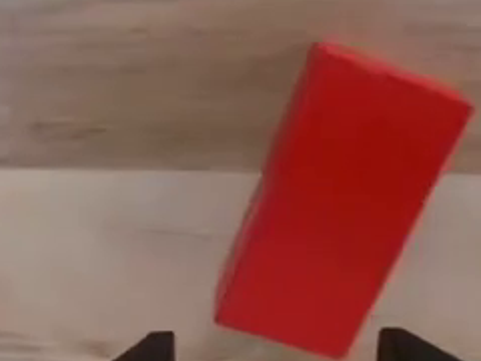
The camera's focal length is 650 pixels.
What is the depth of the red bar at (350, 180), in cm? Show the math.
Physical size ~ 6.4 cm
Opposite edges: (285, 343), (396, 68)
Apparent size = sqrt((396 - 285)**2 + (343 - 68)**2) = 297 px
Depth = focal length * physical size / apparent size = 650 * 6.4 / 297 = 14.0 cm
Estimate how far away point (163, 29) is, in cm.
13.0
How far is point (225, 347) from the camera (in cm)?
16.3
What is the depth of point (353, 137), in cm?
12.7
